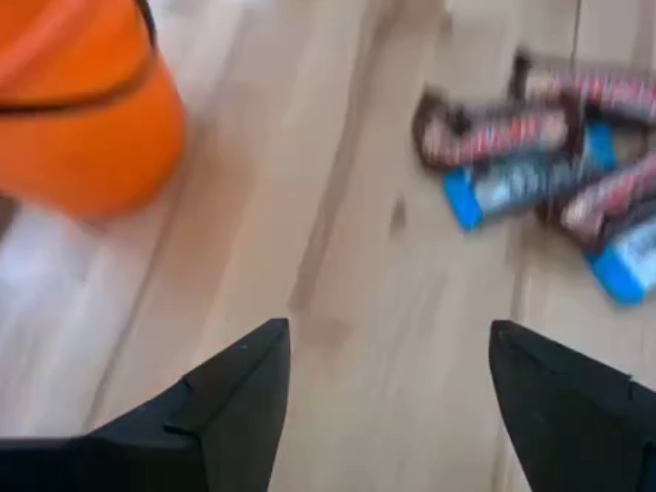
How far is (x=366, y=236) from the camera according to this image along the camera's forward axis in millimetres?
273

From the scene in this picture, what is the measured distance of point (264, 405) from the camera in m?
0.08

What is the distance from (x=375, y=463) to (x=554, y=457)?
165mm

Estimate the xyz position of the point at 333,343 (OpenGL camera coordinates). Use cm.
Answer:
(0.3, -5.1, -25.3)

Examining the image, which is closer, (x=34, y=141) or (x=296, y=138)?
(x=34, y=141)

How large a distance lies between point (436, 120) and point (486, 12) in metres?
0.10

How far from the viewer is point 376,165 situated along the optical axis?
0.29 meters

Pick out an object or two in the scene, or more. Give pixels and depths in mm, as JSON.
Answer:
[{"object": "orange basket", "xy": [19, 95], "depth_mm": 188}]

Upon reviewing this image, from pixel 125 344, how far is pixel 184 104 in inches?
6.62

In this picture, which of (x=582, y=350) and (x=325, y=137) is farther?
(x=325, y=137)

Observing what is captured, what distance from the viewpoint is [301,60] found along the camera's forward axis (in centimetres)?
33.5

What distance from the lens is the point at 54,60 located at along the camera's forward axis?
0.19 meters

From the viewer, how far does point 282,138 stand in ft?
1.02

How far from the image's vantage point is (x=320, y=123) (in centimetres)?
31.1

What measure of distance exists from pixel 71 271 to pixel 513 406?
0.955 feet

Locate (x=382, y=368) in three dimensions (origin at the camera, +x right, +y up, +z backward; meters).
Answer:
(0.028, -0.062, -0.243)

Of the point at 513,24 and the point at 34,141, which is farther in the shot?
the point at 513,24

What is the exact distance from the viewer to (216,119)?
0.33 m
